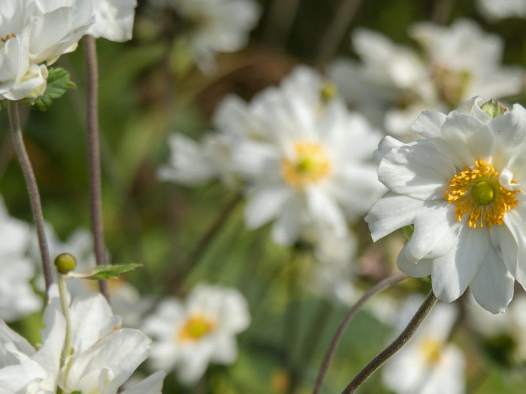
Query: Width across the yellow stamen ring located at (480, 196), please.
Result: 20 millimeters
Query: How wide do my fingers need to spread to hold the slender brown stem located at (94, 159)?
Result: 4 millimeters
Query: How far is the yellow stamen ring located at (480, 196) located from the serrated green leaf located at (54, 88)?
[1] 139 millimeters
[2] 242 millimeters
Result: 1
